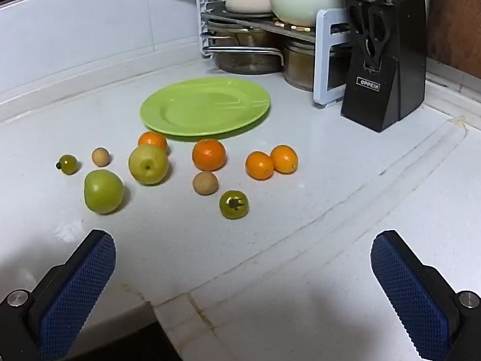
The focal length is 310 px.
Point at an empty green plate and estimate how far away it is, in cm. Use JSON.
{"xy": [204, 108], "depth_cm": 53.3}
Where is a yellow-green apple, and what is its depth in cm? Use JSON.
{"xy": [148, 164], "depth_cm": 35.0}
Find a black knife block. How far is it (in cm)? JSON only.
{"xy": [382, 64], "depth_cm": 41.6}
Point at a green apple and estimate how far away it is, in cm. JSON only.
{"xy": [104, 191], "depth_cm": 30.7}
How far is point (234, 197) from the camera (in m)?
0.310
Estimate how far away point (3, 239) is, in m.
0.279
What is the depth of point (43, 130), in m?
0.506
